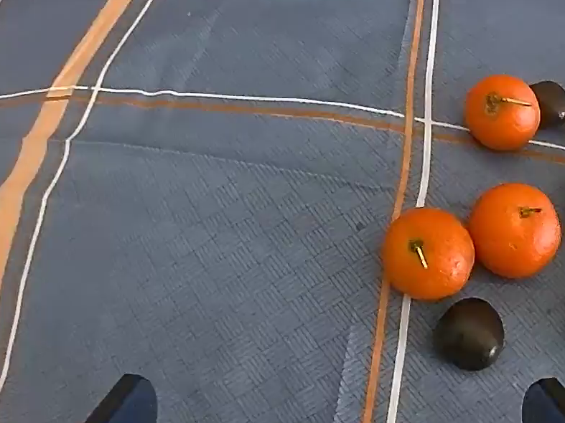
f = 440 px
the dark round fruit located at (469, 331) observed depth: 16.0 centimeters
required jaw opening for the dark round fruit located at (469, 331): 2.7 centimeters
